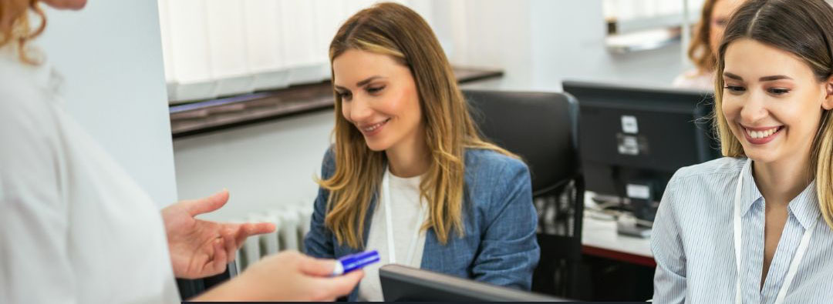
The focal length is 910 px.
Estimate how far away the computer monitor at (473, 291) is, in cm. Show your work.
Opposite edges: (383, 297), (574, 300)
Actual size: about 21.3 cm
Apparent size = sqrt((574 - 383)^2 + (300 - 297)^2) = 191 px
Distance = focal length * actual size / apparent size = 910 * 21.3 / 191 = 101.5 cm
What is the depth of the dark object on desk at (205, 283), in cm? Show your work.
Opposite edges: (178, 290), (238, 271)
Actual size: about 13.2 cm
Apparent size = sqrt((238 - 178)^2 + (290 - 271)^2) = 63 px
Distance = focal length * actual size / apparent size = 910 * 13.2 / 63 = 190.7 cm
